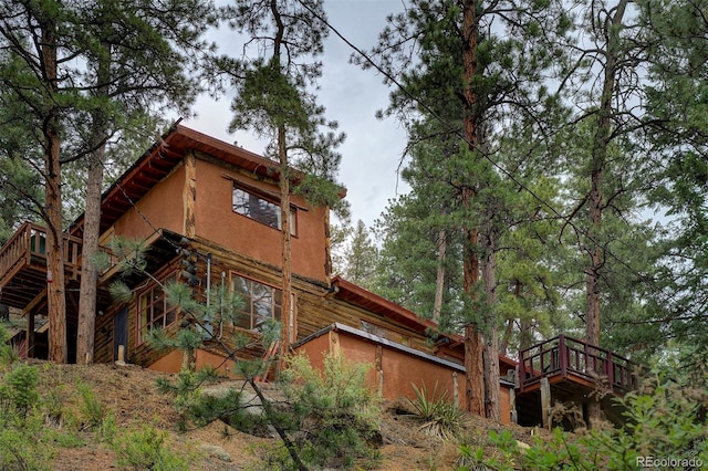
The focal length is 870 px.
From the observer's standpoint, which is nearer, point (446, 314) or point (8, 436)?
point (8, 436)

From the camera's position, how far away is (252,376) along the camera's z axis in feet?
25.8

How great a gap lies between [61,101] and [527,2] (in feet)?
28.8

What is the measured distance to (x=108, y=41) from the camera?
53.5ft

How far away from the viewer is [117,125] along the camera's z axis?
1511cm

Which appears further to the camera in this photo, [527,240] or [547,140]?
[527,240]

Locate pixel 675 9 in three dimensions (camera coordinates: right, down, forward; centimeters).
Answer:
(598, -421, 1622)

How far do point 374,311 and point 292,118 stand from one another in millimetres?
6336

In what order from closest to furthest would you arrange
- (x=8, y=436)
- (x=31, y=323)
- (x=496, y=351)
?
(x=8, y=436) < (x=496, y=351) < (x=31, y=323)

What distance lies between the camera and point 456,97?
16703 millimetres

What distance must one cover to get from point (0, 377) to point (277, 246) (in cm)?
772

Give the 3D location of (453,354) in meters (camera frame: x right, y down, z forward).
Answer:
(2.46, 2.96, 21.69)

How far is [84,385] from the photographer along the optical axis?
40.9 feet

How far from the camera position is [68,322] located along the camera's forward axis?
2131 cm

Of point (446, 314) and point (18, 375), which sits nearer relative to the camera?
point (18, 375)

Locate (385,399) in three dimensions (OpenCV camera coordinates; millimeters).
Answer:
(556, 2895, 15367)

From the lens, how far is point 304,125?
1598 centimetres

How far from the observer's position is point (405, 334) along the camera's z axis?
21.0 meters

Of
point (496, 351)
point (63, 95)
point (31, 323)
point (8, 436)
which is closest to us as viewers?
point (8, 436)

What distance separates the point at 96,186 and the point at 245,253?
3.69 m

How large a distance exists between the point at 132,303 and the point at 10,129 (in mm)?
4841

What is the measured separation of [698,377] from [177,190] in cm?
1254

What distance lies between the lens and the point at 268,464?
8.32 metres
